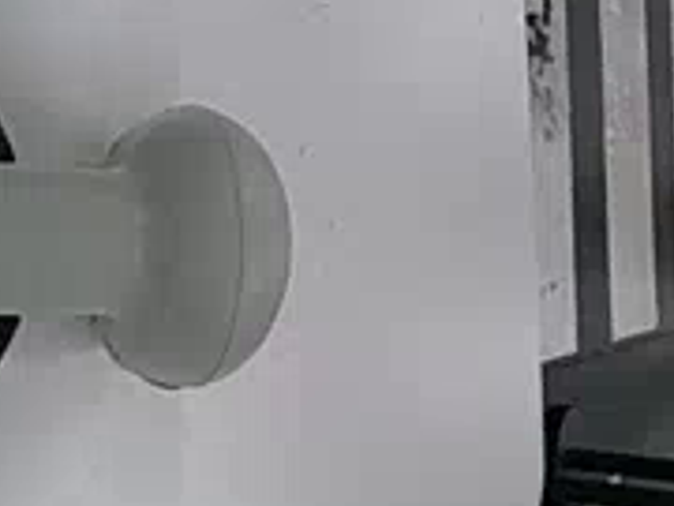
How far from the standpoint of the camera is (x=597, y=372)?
2.828 m

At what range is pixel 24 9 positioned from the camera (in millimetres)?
221

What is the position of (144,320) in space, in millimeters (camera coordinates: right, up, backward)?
(-51, -18, -213)

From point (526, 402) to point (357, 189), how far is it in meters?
0.200

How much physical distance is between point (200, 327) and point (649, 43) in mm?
3565

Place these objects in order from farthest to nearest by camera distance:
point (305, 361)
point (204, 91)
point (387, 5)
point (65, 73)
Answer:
point (387, 5)
point (305, 361)
point (204, 91)
point (65, 73)

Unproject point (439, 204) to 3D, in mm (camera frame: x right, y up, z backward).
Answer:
(50, 24, -409)

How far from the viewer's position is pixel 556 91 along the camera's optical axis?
257.6 centimetres

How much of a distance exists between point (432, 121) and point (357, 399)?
0.143 metres

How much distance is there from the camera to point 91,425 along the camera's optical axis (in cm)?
24.0

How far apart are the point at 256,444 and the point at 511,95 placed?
272 mm

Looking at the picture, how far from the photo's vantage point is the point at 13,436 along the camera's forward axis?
8.57 inches

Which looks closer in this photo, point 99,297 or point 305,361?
point 99,297

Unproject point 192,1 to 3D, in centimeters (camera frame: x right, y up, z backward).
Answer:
(-5.0, 8.7, -27.6)

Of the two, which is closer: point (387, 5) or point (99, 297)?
point (99, 297)

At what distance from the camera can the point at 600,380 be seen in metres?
2.849

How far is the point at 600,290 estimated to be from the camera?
286.7 cm

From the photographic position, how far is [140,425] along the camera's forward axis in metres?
0.255

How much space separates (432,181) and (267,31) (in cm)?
12.9

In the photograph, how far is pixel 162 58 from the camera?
10.37 inches

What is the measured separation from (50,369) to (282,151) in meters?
0.127

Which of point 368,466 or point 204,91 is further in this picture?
point 368,466

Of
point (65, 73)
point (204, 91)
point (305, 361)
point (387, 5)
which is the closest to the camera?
point (65, 73)
